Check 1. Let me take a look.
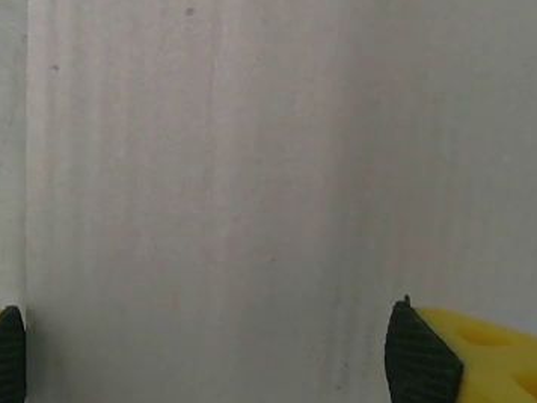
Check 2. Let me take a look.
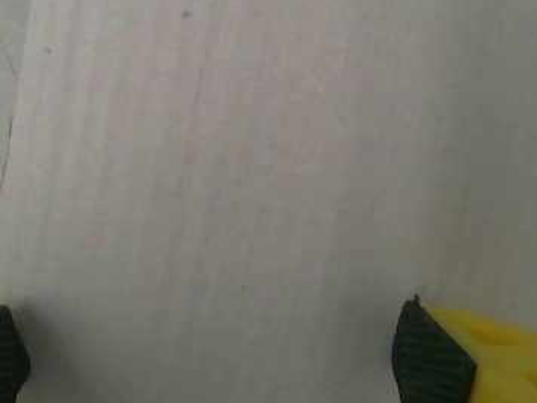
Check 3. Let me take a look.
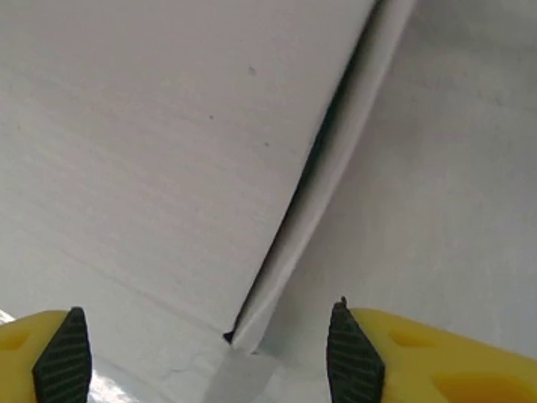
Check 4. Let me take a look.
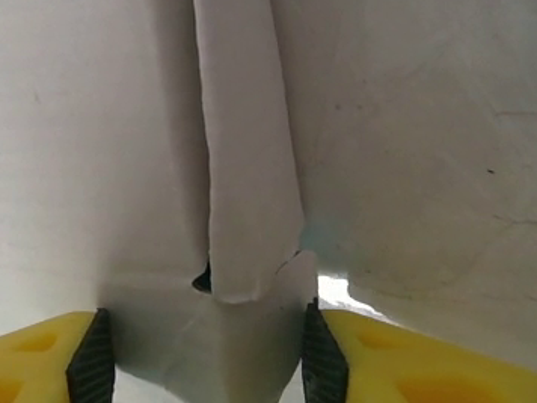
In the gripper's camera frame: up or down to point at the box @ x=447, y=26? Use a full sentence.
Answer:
In the gripper's camera frame, the direction toward the box @ x=447, y=26 is up.
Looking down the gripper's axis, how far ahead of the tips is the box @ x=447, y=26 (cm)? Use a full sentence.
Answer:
Counting only the direction the gripper points, the box @ x=447, y=26 is ahead of the jaw tips by 1.3 cm.
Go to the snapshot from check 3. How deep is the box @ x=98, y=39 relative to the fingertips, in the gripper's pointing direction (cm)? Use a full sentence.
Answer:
The remaining forward travel before the fingers are even with the box @ x=98, y=39 is 9.6 cm.
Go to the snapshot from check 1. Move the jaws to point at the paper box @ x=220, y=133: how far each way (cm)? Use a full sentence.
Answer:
For a straight-on approach to the paper box @ x=220, y=133, shift the end effector 0.3 cm right and 1.7 cm up.
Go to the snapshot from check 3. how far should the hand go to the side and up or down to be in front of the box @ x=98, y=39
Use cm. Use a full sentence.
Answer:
Aligning the claw with the box @ x=98, y=39 in the gripper's frame takes 3.1 cm left and 1.7 cm up.
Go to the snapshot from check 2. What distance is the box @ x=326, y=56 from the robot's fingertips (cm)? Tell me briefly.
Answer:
Distance from the fingertips to the box @ x=326, y=56: 5.8 cm.
